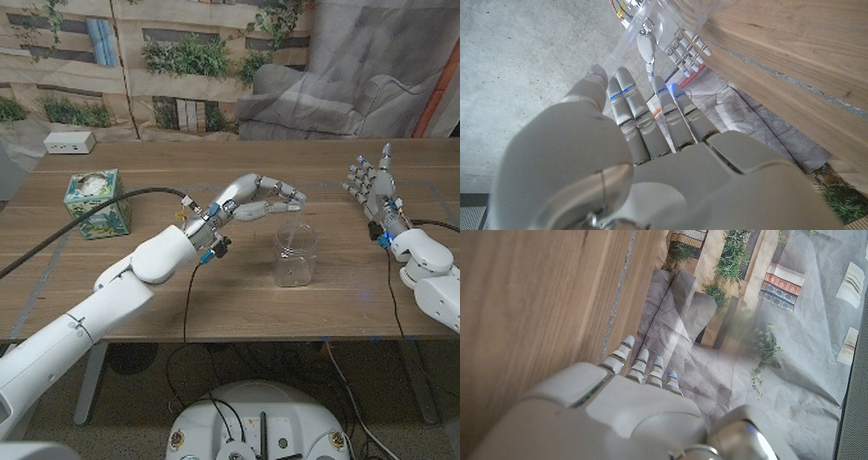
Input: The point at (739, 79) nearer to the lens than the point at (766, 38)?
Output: no
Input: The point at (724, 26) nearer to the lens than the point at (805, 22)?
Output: no
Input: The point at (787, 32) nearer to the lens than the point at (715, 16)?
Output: yes
